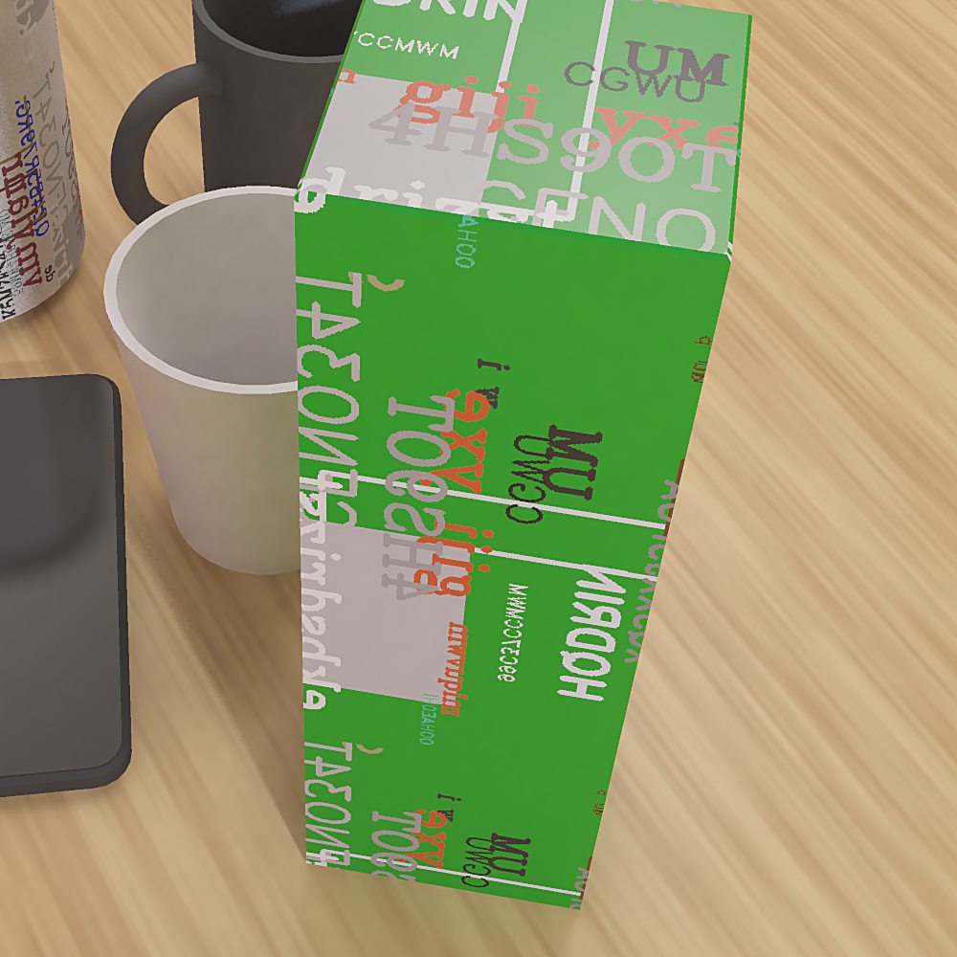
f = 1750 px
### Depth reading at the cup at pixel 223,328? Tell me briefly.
Close to 0.496 m.

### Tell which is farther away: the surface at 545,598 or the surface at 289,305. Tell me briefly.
That's the surface at 289,305.

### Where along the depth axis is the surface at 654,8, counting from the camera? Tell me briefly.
Roughly 0.313 m from the viewpoint.

